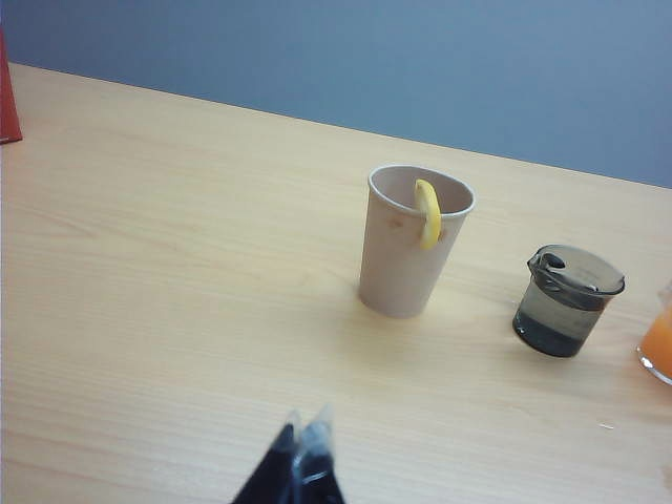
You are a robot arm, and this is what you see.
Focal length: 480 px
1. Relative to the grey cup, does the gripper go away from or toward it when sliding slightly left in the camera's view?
Away from
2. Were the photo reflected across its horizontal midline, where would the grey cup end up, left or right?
Right
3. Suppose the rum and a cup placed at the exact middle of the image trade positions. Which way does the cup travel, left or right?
Right
